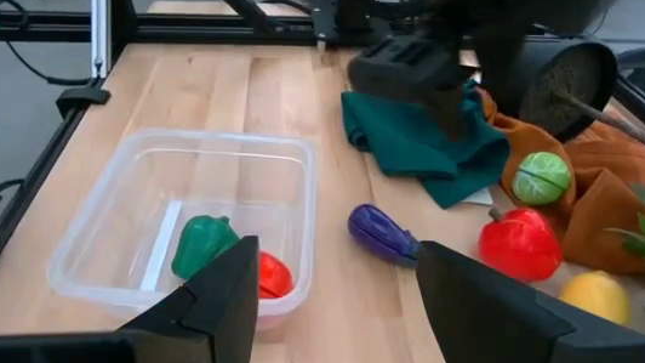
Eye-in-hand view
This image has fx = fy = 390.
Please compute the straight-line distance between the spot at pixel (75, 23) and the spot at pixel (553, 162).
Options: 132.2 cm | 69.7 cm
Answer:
69.7 cm
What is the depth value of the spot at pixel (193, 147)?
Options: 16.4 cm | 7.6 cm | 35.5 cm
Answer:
35.5 cm
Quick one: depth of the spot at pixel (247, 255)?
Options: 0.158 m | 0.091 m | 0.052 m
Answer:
0.091 m
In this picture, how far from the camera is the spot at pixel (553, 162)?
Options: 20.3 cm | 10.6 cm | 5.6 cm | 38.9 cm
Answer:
38.9 cm
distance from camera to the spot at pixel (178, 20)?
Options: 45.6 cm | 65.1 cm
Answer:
65.1 cm
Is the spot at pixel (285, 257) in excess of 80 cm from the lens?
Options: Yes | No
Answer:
No
